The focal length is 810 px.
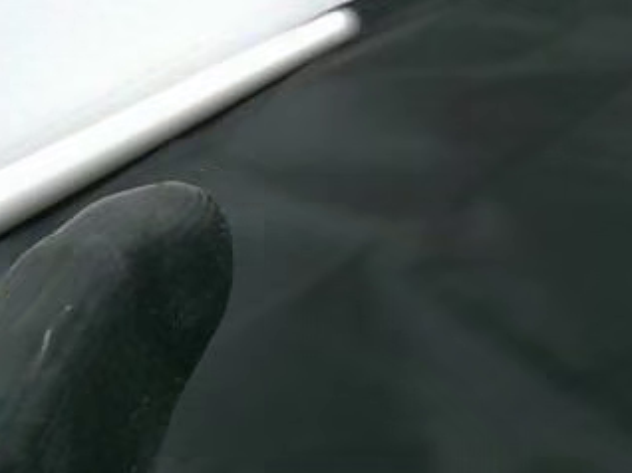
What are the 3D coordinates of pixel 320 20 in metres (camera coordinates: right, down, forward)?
(0.004, -0.167, 0.611)

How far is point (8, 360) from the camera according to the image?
0.211 feet

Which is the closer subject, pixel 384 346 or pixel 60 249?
pixel 60 249

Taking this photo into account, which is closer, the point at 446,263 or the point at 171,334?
the point at 171,334

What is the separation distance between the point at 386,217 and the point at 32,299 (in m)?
0.30

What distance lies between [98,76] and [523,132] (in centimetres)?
33.9

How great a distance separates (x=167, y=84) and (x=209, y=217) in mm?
545

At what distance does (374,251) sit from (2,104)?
344 mm

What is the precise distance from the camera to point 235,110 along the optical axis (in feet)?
1.88

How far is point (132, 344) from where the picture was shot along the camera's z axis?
0.08 metres

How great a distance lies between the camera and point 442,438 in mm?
244

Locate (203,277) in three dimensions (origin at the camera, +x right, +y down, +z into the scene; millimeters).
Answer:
(-13, 4, 95)

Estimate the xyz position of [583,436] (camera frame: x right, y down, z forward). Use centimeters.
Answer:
(7.4, 5.5, 22.1)

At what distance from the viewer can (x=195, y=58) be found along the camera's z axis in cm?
62.2

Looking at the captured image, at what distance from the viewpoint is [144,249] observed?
8.1 cm

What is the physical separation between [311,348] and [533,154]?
14.2 centimetres

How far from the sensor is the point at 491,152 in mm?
381

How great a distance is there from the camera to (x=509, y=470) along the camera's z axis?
22.3 cm

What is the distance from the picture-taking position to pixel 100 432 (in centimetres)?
7.1

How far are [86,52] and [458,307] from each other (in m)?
0.40
